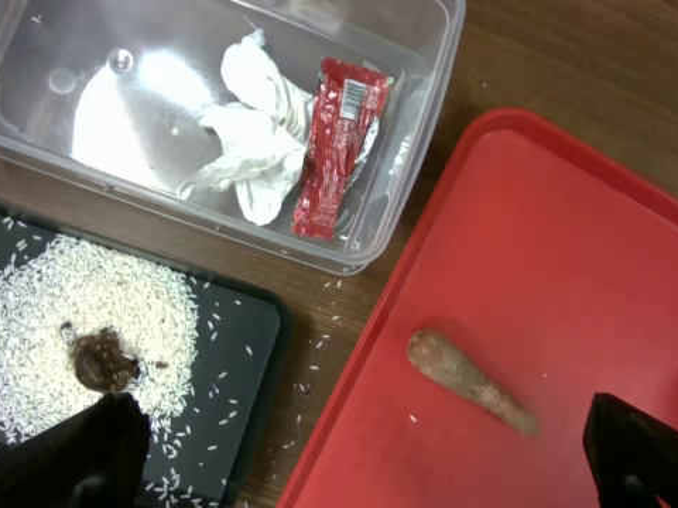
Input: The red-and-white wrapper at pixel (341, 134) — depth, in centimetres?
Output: Around 33.8 centimetres.
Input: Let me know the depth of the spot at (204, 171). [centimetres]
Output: Maybe 31.5 centimetres.
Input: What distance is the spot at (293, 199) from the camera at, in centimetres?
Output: 34.7 centimetres from the camera.
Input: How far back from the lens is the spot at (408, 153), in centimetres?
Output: That's 27.0 centimetres.
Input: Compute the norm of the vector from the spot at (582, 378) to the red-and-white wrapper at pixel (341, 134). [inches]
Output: About 10.9 inches, straight-line.
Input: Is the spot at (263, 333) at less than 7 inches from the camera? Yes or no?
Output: no
